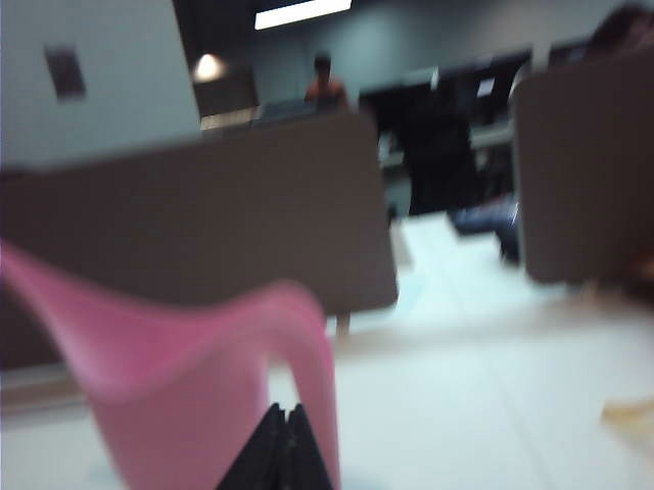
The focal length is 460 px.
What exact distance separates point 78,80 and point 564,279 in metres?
2.150

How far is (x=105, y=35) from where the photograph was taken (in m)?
2.103

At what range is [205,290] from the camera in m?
0.776

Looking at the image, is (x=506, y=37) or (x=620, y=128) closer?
(x=620, y=128)

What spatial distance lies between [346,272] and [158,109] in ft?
6.207

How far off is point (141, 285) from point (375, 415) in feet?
1.491

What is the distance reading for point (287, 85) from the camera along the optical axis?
632.4cm

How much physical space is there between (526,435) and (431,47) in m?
5.545

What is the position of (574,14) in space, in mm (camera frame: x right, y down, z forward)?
(2414, -2285, 4649)

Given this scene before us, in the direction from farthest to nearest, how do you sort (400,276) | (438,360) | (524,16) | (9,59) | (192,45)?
1. (192,45)
2. (524,16)
3. (9,59)
4. (400,276)
5. (438,360)

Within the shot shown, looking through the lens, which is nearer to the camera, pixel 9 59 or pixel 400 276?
pixel 400 276

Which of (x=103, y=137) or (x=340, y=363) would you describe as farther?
(x=103, y=137)

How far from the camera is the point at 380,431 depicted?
0.523 meters

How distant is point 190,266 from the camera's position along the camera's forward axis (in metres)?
0.765

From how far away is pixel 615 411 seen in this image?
47.8 centimetres

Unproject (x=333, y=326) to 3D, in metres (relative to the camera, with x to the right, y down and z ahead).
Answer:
(0.001, 0.144, 0.809)

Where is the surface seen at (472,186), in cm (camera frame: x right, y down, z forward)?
(86.0, -35.2, 286.3)

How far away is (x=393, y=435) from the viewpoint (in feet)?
1.684

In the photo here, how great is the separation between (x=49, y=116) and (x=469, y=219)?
1854 millimetres

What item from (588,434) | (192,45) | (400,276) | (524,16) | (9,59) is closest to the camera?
(588,434)

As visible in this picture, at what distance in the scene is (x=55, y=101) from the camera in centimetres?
203.9

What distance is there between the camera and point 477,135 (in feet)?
12.773

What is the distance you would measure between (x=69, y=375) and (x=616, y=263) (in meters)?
0.927
